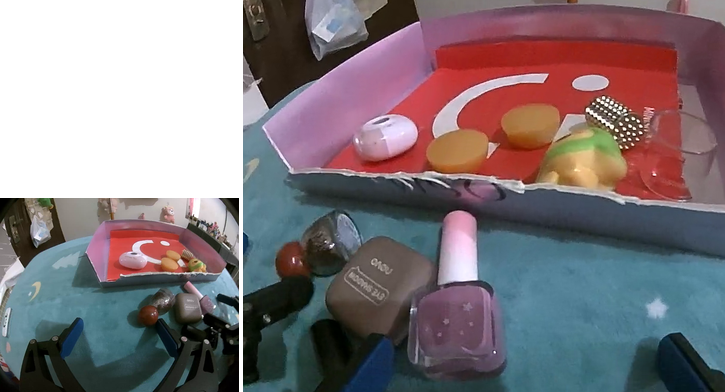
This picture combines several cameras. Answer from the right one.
Input: Compute the depth of the gold roller seen at [615, 120] in camera coordinates. Roughly is fine.
Output: 171 mm
Input: Say which is nearer to the lens: the taupe compact seen at [378, 286] or the red ball seen at [291, 259].
Output: the taupe compact
Input: The red floor seen at [662, 79] — depth? Roughly is fine.
Output: 239 mm
Input: Looking at this photo, what's the depth of the yellow-green toy seen at [583, 162]? Roughly is fine.
Output: 130 mm
